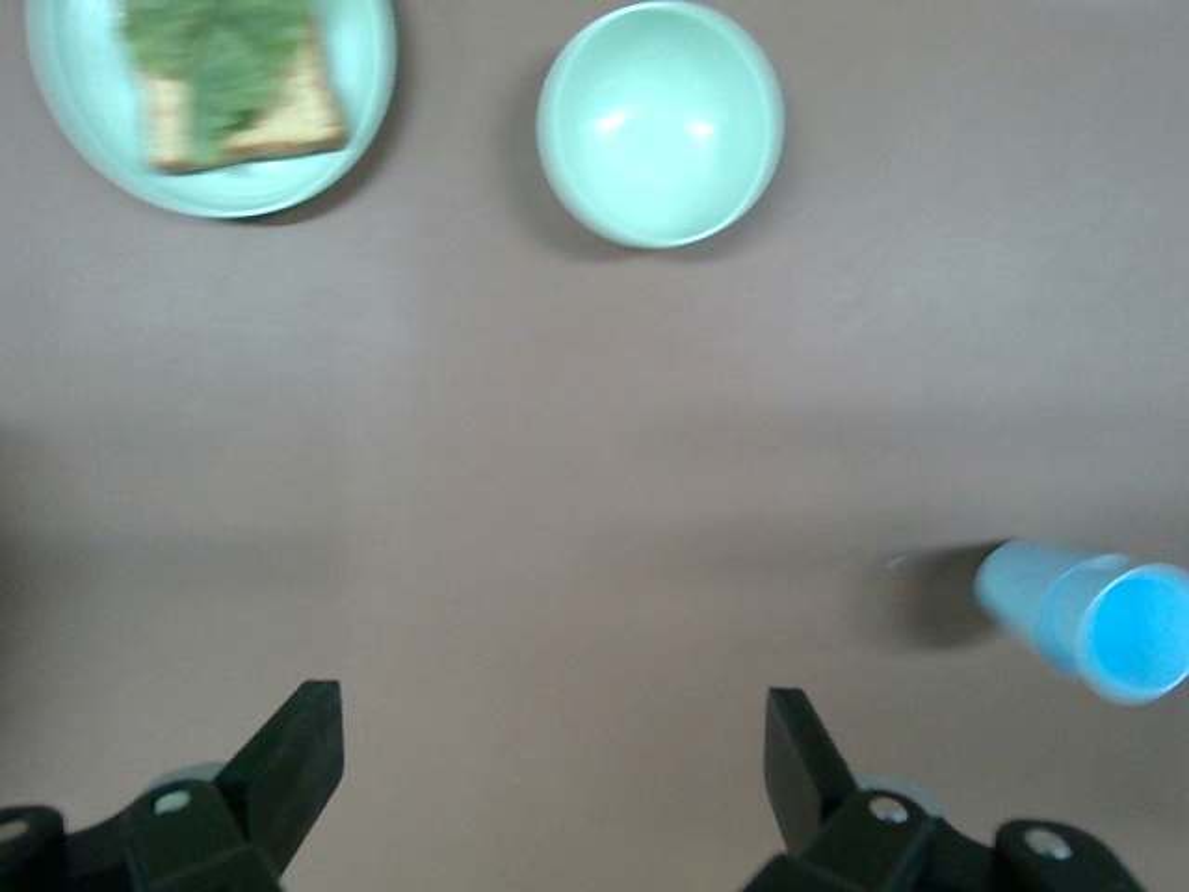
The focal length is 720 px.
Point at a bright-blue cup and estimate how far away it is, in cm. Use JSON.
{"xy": [1104, 617], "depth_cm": 45.9}
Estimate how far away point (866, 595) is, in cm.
52.1
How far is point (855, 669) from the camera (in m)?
0.53
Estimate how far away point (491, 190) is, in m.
0.46
